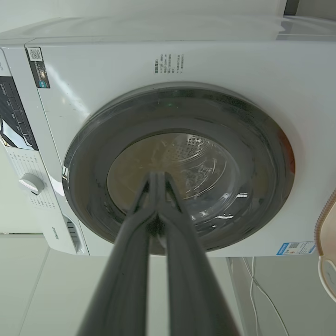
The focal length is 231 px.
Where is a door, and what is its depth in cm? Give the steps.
Location: (258, 154)
Edges: (65, 156), (294, 175)
Span in the image = √((294 − 65)² + (175 − 156)²) = 230 px
Actual span ≈ 45.1 cm
Distance from the camera = focal length × actual span ÷ span in the image = 231 × 45.1 ÷ 230 = 45.3 cm
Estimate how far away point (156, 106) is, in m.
0.37
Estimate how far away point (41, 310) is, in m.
1.12
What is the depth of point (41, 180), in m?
0.54
